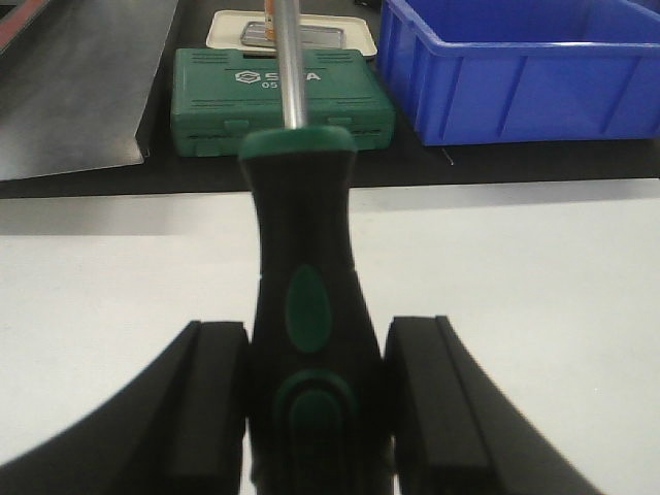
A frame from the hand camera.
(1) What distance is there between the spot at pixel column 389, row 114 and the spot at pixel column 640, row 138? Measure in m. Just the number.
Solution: 0.467
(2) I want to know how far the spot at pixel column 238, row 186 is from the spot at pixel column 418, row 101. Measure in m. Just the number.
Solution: 0.326
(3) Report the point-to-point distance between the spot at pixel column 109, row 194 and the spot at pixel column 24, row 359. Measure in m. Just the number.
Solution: 0.291
